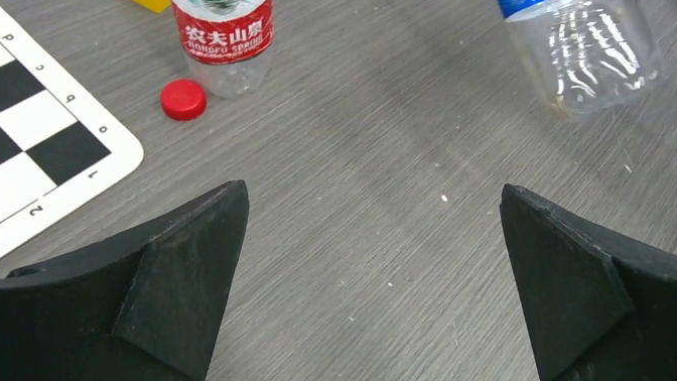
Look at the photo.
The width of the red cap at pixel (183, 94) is 1.2 inches.
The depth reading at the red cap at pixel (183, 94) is 12.7 inches.
